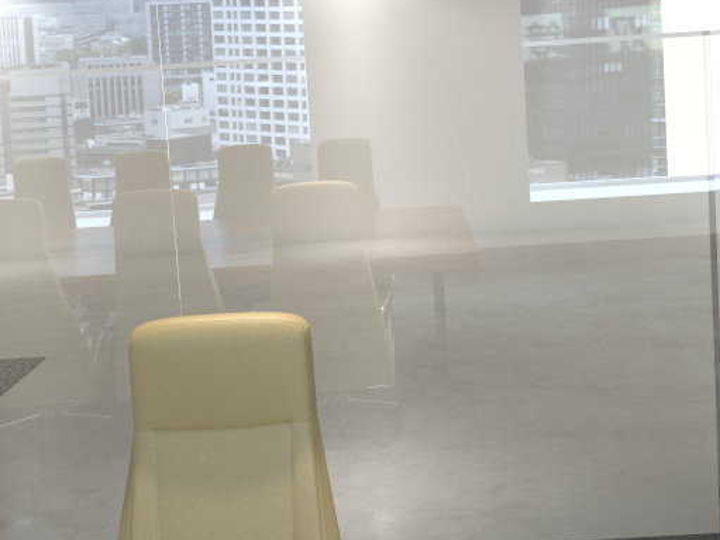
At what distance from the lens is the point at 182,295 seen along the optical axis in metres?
4.69

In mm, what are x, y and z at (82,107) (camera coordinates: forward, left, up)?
(4581, 1017, 595)

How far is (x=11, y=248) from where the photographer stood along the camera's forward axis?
4.68m

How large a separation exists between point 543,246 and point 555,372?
0.48 meters

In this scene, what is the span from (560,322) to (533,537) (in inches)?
32.9

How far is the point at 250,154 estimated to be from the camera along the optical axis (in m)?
4.59

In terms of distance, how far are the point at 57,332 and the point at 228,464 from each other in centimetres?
194

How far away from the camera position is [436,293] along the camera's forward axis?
15.3ft

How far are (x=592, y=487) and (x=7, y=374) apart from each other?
2.24 meters

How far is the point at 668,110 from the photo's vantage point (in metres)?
4.52

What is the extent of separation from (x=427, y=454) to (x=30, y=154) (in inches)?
73.0

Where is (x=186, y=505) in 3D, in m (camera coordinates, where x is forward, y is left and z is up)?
(2.97, 0.40, -0.55)

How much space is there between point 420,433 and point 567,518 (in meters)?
0.65

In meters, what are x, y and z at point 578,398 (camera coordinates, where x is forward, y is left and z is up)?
(4.71, -0.82, -0.48)

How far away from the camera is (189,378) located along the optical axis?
297 cm

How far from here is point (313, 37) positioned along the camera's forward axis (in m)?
4.51

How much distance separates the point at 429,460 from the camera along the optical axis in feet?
15.6

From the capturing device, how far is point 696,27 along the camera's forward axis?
4.46 m
